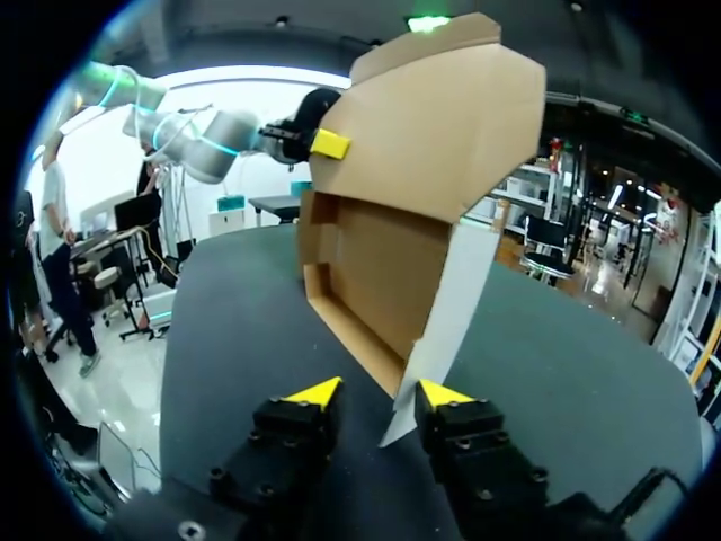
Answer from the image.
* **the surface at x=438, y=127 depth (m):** 0.109
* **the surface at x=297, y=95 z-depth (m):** 2.263
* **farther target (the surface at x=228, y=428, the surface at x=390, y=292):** surface at x=390, y=292
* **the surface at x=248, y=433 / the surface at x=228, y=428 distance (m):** 0.017
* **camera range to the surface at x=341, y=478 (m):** 0.108
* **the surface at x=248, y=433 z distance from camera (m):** 0.125
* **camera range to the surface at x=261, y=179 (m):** 2.458
